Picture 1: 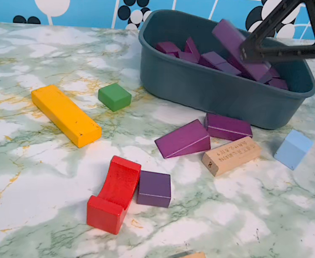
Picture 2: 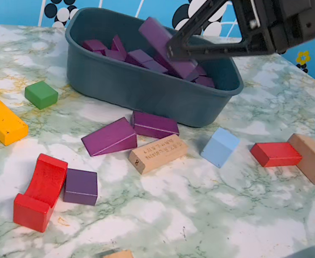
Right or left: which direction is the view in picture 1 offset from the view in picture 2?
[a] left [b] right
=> a
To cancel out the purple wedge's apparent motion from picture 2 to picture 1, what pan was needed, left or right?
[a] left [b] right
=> b
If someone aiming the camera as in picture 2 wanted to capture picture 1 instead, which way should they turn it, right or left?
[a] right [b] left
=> b
